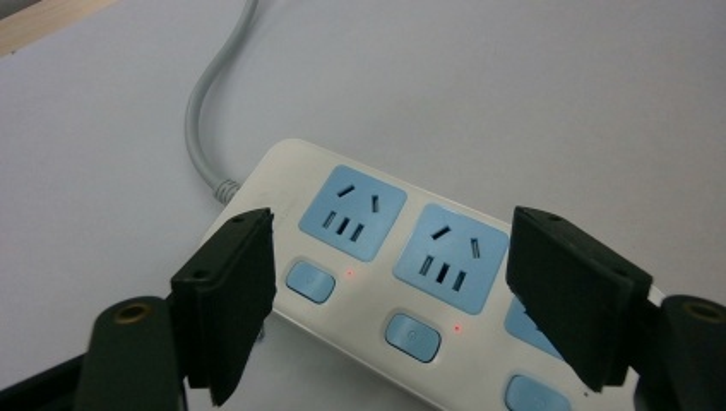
[INFO] width (one of the switches): 1 cm.
[INFO] one of the switches span: 2 cm.
